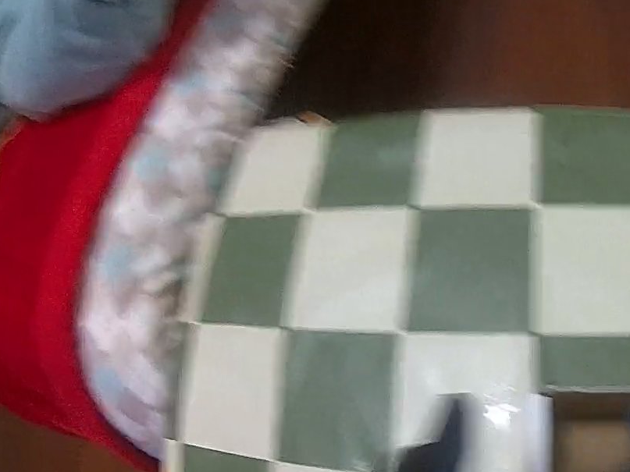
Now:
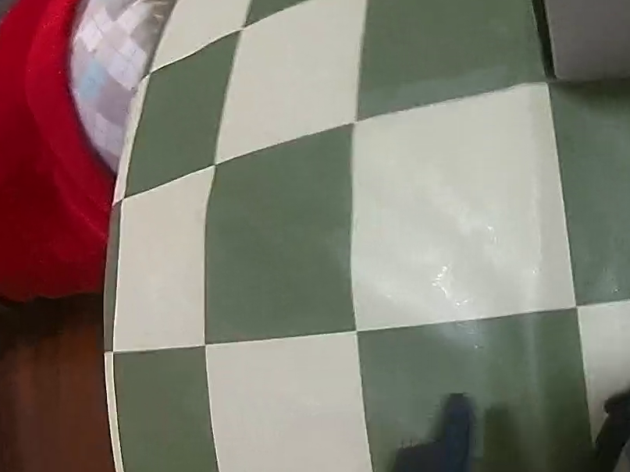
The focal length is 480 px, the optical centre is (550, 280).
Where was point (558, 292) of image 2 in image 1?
out of view
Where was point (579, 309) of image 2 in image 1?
out of view
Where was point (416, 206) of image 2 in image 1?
out of view
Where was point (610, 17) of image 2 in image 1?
out of view
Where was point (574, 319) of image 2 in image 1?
out of view
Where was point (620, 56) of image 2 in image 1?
out of view
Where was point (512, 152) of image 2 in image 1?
out of view
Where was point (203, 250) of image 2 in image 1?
out of view
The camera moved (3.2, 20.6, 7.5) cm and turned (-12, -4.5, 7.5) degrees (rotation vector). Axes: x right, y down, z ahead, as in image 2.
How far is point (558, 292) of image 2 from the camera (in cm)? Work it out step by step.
In image 1: out of view, so can't triangulate
Estimated depth ≈ 15.3 cm
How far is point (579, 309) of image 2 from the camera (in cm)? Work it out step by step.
In image 1: out of view, so can't triangulate
Estimated depth ≈ 15.1 cm
